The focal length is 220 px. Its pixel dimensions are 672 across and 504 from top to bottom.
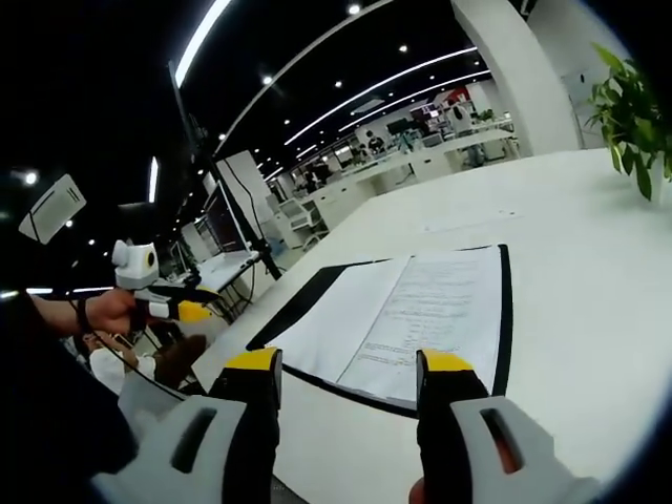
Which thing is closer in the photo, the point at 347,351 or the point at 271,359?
the point at 271,359

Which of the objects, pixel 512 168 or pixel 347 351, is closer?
pixel 347 351

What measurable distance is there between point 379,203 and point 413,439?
3.298ft

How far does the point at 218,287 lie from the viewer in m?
0.544

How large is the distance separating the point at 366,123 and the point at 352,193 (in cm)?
412.5

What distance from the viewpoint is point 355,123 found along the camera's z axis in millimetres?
5410

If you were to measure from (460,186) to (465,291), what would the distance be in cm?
60.3

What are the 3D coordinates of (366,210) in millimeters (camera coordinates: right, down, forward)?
(107, -218, 1025)

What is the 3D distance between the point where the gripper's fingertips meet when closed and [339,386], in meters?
0.164

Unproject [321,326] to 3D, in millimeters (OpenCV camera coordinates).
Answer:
(-41, 126, 391)

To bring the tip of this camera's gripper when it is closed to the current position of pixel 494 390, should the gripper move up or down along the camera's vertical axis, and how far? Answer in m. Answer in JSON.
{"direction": "down", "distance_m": 0.069}

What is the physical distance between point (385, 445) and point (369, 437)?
2.3 cm

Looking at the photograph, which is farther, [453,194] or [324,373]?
[453,194]

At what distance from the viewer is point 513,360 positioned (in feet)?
0.547

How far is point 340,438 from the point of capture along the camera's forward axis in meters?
0.186

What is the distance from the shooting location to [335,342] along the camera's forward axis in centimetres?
33.0

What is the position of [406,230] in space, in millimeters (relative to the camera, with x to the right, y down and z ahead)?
(176, -74, 605)

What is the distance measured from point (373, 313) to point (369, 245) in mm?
317

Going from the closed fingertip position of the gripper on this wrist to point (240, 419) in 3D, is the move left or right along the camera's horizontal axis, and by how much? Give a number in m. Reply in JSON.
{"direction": "left", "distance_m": 0.036}

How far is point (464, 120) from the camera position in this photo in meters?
3.231

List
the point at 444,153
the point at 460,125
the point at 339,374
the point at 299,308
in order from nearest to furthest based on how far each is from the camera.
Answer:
1. the point at 339,374
2. the point at 299,308
3. the point at 444,153
4. the point at 460,125

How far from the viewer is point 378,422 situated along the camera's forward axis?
0.189 meters

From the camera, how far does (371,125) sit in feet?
18.034

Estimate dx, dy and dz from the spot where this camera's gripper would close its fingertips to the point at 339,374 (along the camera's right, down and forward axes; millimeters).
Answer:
(-10, 94, 140)

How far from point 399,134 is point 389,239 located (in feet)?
17.825

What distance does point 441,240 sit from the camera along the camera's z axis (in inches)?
18.33

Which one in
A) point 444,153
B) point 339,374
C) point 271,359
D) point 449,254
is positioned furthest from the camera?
point 444,153
